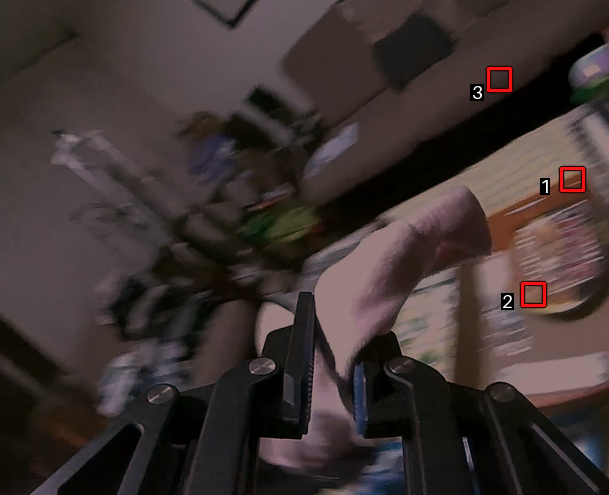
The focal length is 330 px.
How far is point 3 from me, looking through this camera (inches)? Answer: 33.3 inches
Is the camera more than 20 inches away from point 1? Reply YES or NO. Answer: NO
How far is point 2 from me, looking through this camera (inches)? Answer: 13.9 inches
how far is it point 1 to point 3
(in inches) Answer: 29.3 inches
